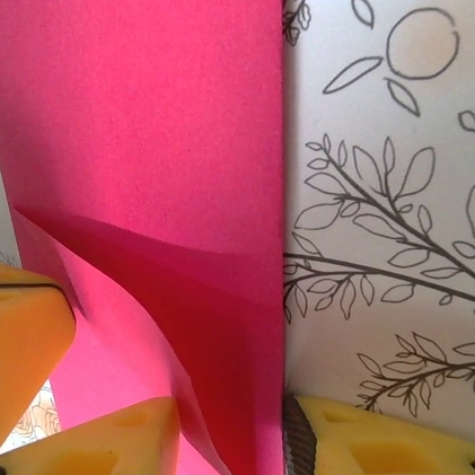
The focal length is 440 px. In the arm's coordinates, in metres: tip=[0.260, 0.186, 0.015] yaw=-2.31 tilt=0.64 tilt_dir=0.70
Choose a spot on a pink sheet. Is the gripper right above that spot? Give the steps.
Pink sheet: pixel (131, 91)
Where the gripper would land: (244, 407)
Gap right in the picture ≈ -0.026 m
Gap up in the picture ≈ 0.064 m
Picture right, in the arm's axes = (cos(yaw), sin(yaw)) = (cos(-2.31), sin(-2.31)) = (-0.674, -0.739)
Picture up, in the arm's axes = (-sin(yaw), cos(yaw)) = (0.739, -0.674)
Move = gap right × picture right + gap up × picture up = -0.026 × (-0.674, -0.739) + 0.064 × (0.739, -0.674) = (0.065, -0.024) m
New position = tip + move = (0.260, 0.186) + (0.065, -0.024) = (0.325, 0.162) m
Distance to move = √(0.065² + (-0.024)²) = 0.069 m
Lined up (within 0.02 m)? 0.069 ≥ 0.02, so no
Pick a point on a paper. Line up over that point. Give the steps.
Paper: pixel (437, 287)
Where the gripper would land: (244, 407)
Gap right in the picture ≈ 0.034 m
Gap up in the picture ≈ 0.036 m
Picture right, in the arm's axes = (cos(yaw), sin(yaw)) = (cos(-2.31), sin(-2.31)) = (-0.674, -0.739)
Picture up, in the arm's axes = (-sin(yaw), cos(yaw)) = (0.739, -0.674)
Move = gap right × picture right + gap up × picture up = 0.034 × (-0.674, -0.739) + 0.036 × (0.739, -0.674) = (0.004, -0.049) m
New position = tip + move = (0.260, 0.186) + (0.004, -0.049) = (0.264, 0.137) m
Distance to move = √(0.004² + (-0.049)²) = 0.049 m
Lined up already (within 0.02 m)? 0.049 ≥ 0.02, so no
